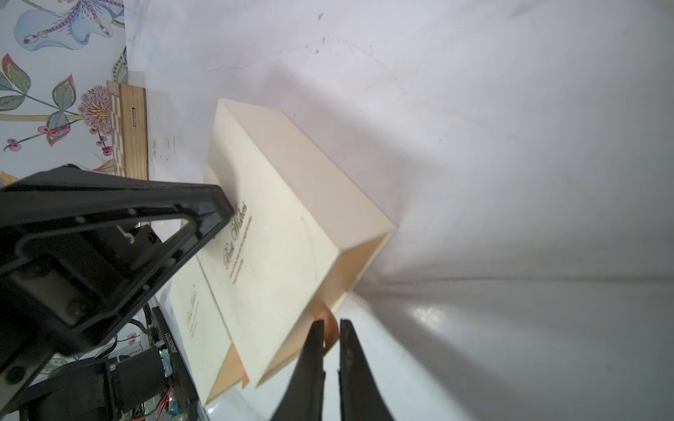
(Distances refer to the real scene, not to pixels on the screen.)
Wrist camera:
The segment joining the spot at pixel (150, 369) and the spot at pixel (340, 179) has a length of 42.4 centimeters.
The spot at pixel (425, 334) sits 9.0 centimeters from the camera.
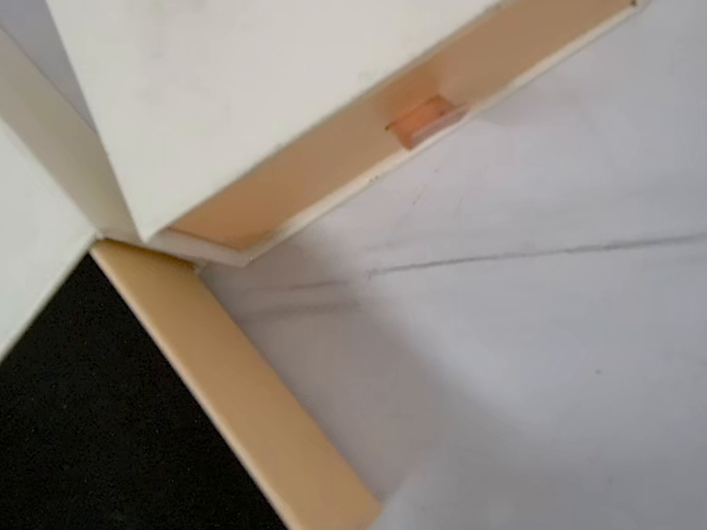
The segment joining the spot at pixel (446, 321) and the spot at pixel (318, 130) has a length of 4.5 centimeters.
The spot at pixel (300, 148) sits 10.2 centimeters from the camera.
